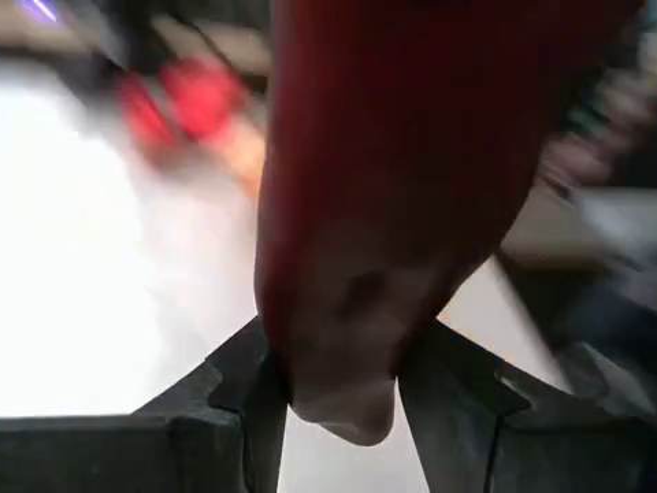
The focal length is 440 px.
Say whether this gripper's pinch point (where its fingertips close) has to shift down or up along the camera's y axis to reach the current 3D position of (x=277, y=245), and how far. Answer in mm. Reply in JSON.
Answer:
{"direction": "up", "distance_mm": 20}

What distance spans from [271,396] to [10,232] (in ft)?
1.20

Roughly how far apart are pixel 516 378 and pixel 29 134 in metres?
0.51

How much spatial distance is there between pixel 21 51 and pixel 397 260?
0.65 meters

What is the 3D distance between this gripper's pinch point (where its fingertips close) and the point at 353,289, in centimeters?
4.4

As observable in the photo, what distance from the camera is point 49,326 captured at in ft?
0.96

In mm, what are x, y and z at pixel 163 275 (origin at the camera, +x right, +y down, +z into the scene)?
(-133, 24, 347)

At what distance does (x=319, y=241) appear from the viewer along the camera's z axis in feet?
0.20

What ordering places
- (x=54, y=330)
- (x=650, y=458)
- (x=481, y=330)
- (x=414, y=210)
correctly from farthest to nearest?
(x=481, y=330) > (x=54, y=330) > (x=414, y=210) > (x=650, y=458)

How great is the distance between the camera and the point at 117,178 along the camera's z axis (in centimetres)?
41.4

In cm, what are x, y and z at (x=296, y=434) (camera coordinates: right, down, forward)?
(-2.1, 12.2, 28.4)

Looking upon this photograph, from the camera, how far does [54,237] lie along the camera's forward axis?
0.35 metres

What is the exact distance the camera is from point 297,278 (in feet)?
0.22

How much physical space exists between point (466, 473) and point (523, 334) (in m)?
0.36

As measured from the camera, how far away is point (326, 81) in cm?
4.6

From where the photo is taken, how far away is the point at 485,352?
3.13 inches

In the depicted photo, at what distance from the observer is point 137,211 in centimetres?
39.0

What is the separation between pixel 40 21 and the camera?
0.59 m

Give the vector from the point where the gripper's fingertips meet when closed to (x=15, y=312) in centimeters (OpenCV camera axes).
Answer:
(-22.3, 2.6, 18.5)

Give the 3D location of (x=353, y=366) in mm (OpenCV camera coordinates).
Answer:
(5, 23, 86)

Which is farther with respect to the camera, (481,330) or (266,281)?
(481,330)

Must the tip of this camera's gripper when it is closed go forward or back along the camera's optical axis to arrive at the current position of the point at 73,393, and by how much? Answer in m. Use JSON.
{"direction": "forward", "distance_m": 0.158}

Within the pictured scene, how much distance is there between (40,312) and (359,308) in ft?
1.02

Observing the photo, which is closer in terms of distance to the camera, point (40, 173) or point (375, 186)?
point (375, 186)

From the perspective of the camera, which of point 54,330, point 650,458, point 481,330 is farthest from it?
point 481,330
